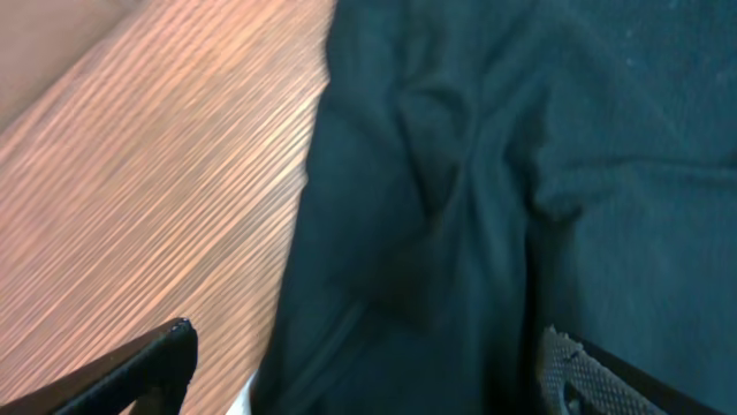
Q1. Give the lateral move that would center the gripper on the black cloth located at (x=518, y=203).
1) 77 millimeters to the right
2) 77 millimeters to the left
A1. 1) 77 millimeters to the right

Q2. Forward distance along the tool axis, fingertips to the black cloth located at (x=518, y=203)?
1) 341 millimeters
2) 102 millimeters
3) 186 millimeters
4) 625 millimeters
A2. 2) 102 millimeters

